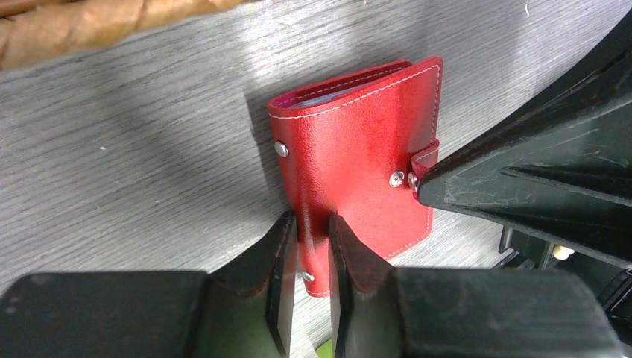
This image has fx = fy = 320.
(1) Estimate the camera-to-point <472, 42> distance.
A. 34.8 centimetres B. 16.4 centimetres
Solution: B.
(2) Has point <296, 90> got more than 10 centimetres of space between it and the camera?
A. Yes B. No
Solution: A.
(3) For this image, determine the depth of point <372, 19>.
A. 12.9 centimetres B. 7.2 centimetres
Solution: A.
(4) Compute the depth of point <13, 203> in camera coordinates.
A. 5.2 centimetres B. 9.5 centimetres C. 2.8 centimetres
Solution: B.
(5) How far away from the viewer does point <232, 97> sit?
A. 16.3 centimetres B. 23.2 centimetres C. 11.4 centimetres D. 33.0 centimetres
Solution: C.
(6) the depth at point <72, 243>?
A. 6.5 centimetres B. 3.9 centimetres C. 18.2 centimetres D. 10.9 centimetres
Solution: D.
